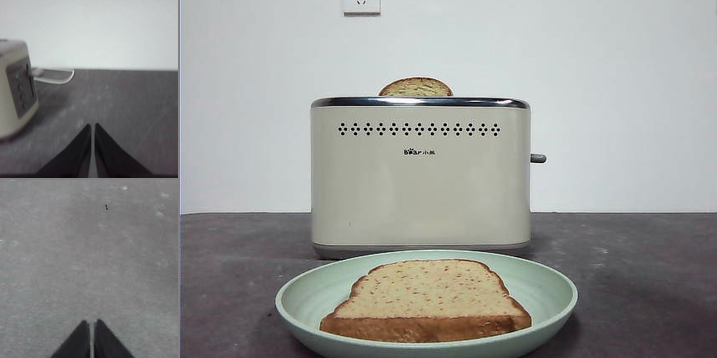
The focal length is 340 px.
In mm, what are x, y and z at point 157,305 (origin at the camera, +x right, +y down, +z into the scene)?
(66, 34, 331)

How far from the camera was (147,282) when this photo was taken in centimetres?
35.8

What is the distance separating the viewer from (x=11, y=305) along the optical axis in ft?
0.975

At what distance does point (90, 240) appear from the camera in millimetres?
402

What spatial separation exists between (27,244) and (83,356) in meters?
0.284

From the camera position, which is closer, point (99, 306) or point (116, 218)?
point (99, 306)

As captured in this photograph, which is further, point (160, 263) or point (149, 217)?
point (149, 217)

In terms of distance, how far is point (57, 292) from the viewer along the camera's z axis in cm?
32.1

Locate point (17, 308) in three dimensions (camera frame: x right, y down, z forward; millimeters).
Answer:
(-60, 33, 296)

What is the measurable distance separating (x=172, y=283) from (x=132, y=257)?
0.054m

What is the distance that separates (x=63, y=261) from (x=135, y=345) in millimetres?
120

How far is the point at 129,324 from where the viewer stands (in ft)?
0.996

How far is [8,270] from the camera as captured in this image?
1.090 ft

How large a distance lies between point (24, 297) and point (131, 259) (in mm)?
136

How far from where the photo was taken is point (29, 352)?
262 millimetres

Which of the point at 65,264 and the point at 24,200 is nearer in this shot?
the point at 65,264

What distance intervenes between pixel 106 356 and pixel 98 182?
48.1cm

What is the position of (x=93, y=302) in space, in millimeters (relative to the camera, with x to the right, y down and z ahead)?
(4, 31, 318)

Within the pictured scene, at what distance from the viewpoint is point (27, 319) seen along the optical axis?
11.32 inches

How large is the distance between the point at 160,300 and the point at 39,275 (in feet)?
0.393

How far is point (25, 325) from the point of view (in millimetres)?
282

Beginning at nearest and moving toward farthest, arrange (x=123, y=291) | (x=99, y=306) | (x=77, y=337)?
1. (x=77, y=337)
2. (x=99, y=306)
3. (x=123, y=291)

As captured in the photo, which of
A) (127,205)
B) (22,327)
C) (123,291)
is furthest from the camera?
(127,205)
